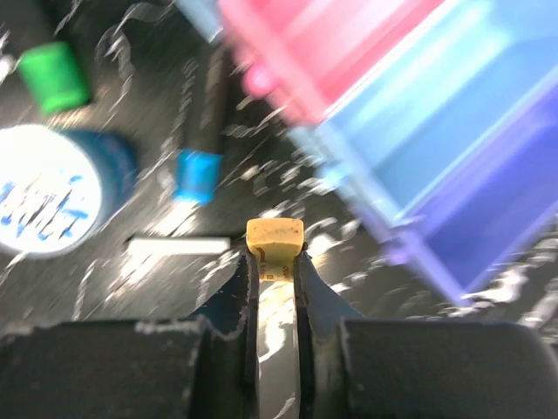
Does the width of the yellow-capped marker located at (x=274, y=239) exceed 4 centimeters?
no

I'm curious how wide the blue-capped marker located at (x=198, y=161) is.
2.4 centimeters, roughly.

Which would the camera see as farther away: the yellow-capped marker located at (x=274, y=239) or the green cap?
My answer is the green cap.

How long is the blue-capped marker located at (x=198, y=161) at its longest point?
Maybe 10.2 centimeters.

